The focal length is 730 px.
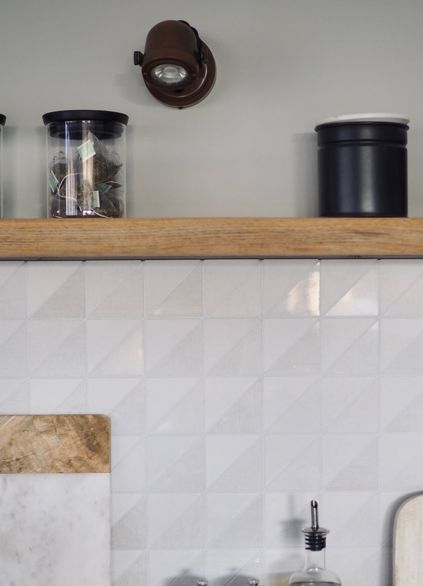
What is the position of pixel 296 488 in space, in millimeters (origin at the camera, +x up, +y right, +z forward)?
(-360, 156, 1310)

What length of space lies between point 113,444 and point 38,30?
29.6 inches

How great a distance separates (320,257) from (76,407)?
519 mm

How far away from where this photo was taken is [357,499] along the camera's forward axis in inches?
51.3

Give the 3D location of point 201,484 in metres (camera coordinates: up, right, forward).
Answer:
(-0.35, -0.02, 1.31)

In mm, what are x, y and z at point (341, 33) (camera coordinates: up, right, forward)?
(460, 232, 1315)

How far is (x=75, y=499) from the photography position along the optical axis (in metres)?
1.30

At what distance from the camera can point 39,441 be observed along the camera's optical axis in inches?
51.7

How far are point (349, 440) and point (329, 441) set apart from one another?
37 mm

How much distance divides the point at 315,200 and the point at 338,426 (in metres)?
0.41

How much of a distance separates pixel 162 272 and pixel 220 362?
0.19m

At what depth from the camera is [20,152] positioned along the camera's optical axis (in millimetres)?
1338

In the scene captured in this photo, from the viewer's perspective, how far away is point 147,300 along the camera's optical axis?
52.0 inches

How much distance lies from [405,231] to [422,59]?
0.44 m

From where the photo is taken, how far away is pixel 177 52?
1.18m

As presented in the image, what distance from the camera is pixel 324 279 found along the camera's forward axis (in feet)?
4.31

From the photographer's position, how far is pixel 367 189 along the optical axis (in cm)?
114

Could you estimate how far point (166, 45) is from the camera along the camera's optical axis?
3.90 ft
